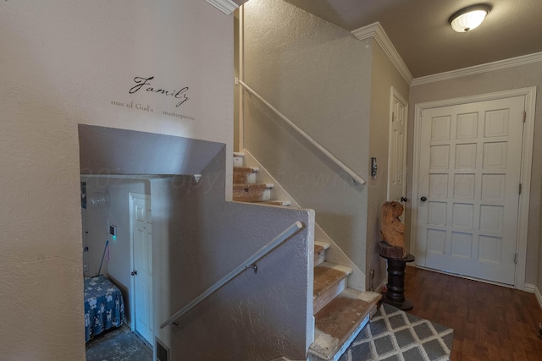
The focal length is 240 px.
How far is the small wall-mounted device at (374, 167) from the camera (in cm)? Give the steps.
Edge pixels: (374, 156), (373, 178)
Real span ≈ 18.5 cm
Span in pixels = √((374 - 373)² + (178 - 156)²) = 22 px
Distance from the camera = focal length × real span / span in pixels = 240 × 18.5 / 22 = 201.8 cm
